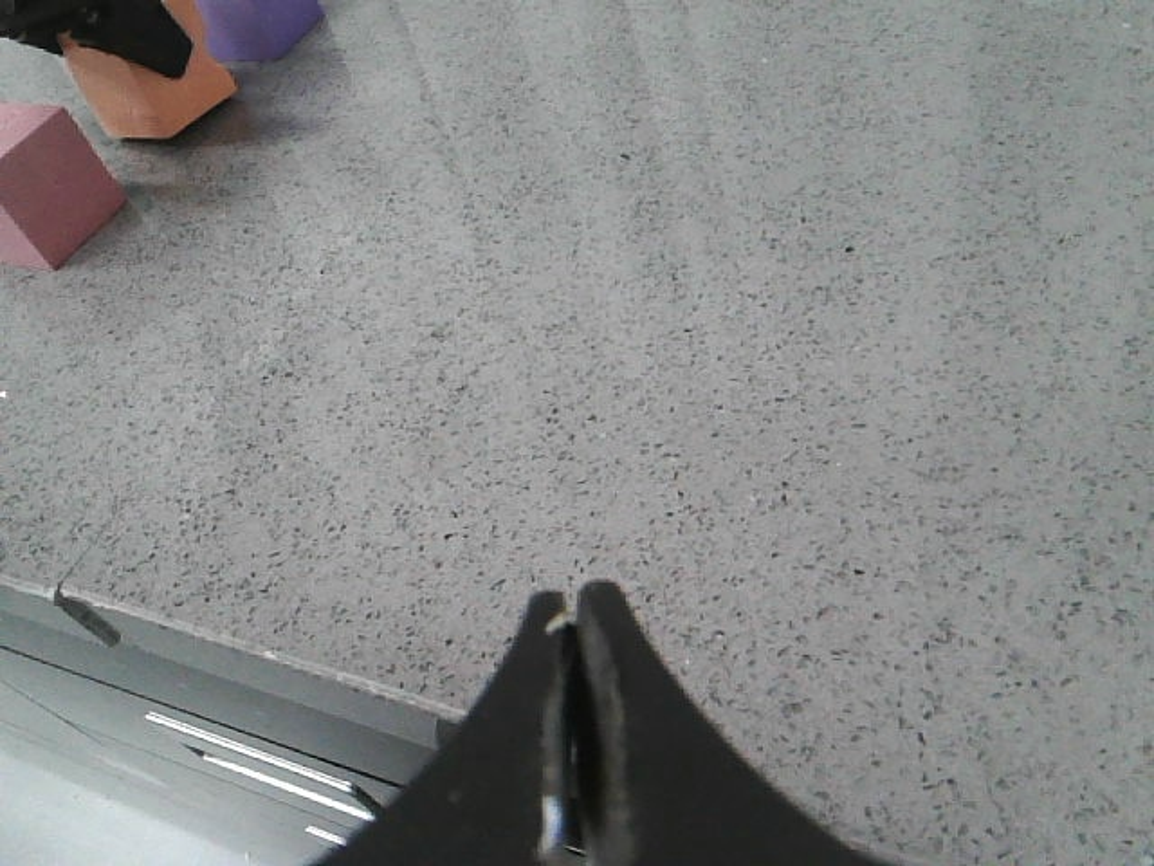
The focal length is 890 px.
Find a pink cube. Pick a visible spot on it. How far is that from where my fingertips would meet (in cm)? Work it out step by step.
Where the fingertips would meet: pixel (594, 655), depth ≈ 11.7 cm
Pink cube: pixel (58, 190), depth ≈ 45.8 cm
Forward = object depth - fingertip depth = 45.8 - 11.7 = 34.1 cm
Right of the fingertips ≈ -26.5 cm
Down from the fingertips ≈ -14.5 cm
Straight-line distance = sqrt(forward^2 + right^2 + down^2) = sqrt(34.1^2 + (-26.5)^2 + (-14.5)^2) = 45.6 cm
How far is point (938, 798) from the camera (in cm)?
21.7
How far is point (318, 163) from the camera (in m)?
0.484
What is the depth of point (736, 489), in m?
0.287
